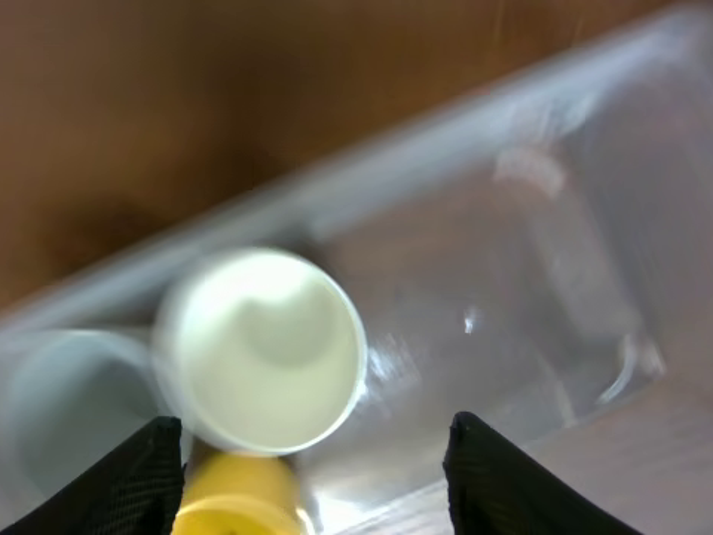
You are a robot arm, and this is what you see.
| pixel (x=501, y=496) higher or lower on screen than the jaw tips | lower |
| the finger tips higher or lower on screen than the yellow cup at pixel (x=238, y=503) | higher |
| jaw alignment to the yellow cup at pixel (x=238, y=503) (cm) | 2.6 left and 9.9 down |
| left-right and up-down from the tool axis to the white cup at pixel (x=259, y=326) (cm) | 1.8 left and 3.9 down |
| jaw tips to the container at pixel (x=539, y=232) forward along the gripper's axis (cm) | 18.9 |
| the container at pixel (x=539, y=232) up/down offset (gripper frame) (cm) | 3.2 down |
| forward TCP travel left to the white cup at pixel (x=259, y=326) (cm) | 10.0 |
